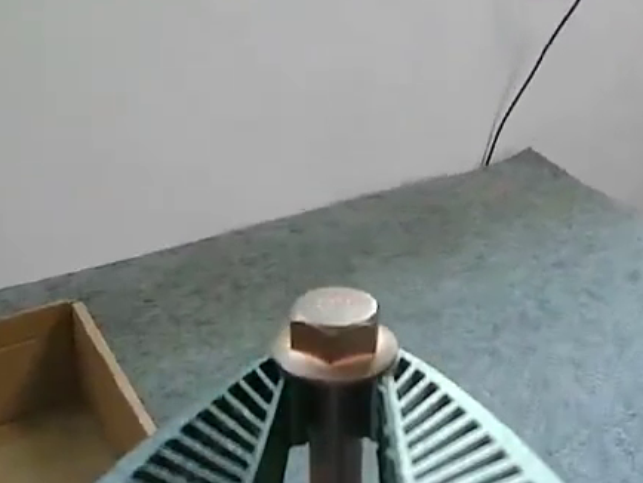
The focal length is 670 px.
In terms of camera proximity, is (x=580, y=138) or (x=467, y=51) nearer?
(x=467, y=51)

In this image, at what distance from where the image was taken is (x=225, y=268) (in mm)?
486

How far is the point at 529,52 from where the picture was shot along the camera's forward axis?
26.32 inches

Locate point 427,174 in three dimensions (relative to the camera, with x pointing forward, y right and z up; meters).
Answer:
(0.663, 0.105, 0.067)

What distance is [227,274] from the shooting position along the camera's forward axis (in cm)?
48.0

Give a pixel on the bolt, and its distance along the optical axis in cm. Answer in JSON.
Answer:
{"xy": [334, 335], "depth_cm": 11.0}

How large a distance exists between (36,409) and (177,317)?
107 mm

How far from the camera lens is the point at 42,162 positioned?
417 millimetres

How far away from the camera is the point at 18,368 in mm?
326

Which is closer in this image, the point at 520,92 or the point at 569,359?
the point at 569,359

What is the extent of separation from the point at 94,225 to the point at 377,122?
254 mm

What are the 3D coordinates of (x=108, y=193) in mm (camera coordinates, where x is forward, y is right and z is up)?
(456, -142, 32)

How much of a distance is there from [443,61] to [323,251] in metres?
0.211

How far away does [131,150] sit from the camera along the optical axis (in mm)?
450

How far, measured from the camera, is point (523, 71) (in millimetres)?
679

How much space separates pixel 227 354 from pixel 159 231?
0.428 feet

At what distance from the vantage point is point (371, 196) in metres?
0.620

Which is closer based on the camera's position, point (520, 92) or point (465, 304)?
point (465, 304)
